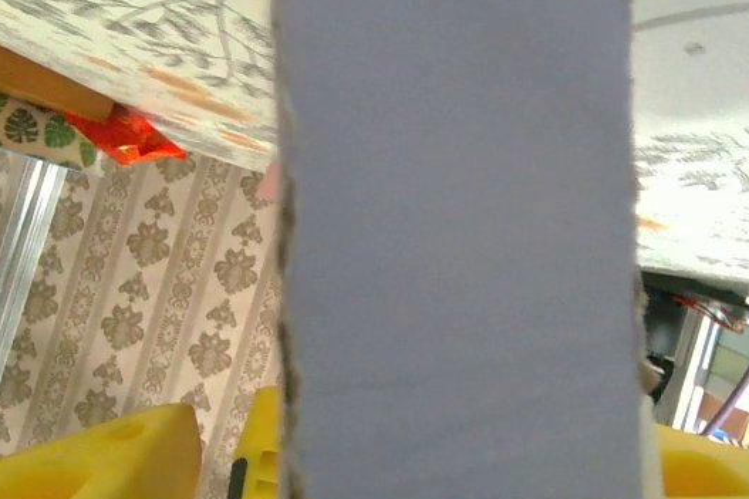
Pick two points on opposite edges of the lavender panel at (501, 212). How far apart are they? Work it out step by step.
Physical size ≈ 3.1 cm
Opposite edges: (293, 220), (632, 207)
Size in pixels = √((632 - 293)² + (220 - 207)²) = 339 px
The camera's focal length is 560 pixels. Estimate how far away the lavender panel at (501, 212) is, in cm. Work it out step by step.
Distance from the camera = focal length · physical size / size in pixels = 560 · 3.1 / 339 = 5.1 cm
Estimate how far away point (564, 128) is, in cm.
5.0
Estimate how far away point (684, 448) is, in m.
0.072
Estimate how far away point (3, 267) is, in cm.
81.9
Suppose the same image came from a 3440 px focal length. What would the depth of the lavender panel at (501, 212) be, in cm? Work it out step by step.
Distance from the camera = focal length · physical size / size in pixels = 3440 · 3.1 / 339 = 31.5 cm
